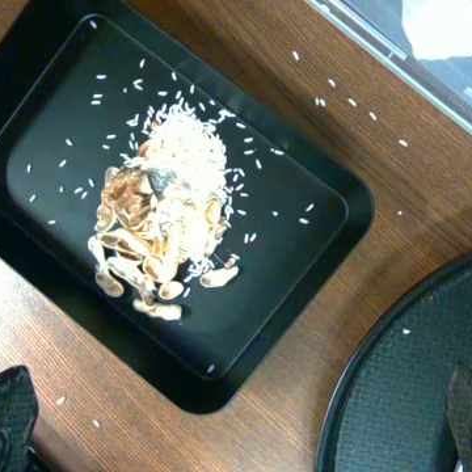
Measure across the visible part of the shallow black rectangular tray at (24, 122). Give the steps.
True size ≈ 19.2 cm
Edges: (51, 298), (226, 80)
Size in pixels = √((226 - 51)² + (298 - 80)²) = 280 px
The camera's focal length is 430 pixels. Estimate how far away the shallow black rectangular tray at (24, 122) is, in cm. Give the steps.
Depth = focal length · true size / size in pixels = 430 · 19.2 / 280 = 29.5 cm
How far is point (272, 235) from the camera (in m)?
0.308
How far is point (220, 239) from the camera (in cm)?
31.0
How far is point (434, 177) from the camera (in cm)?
30.0
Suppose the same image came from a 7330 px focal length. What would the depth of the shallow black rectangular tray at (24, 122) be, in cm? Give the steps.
Depth = focal length · true size / size in pixels = 7330 · 19.2 / 280 = 502.6 cm
